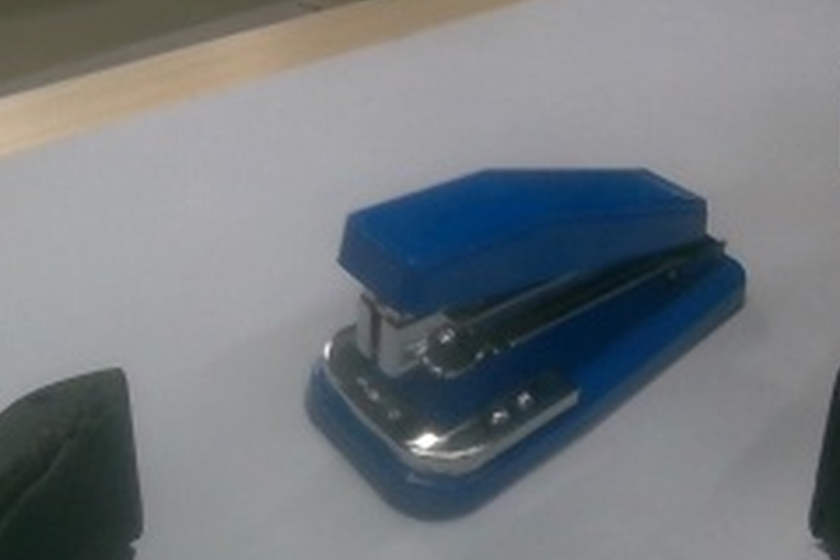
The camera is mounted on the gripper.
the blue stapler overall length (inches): 4.5
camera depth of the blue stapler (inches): 7.0
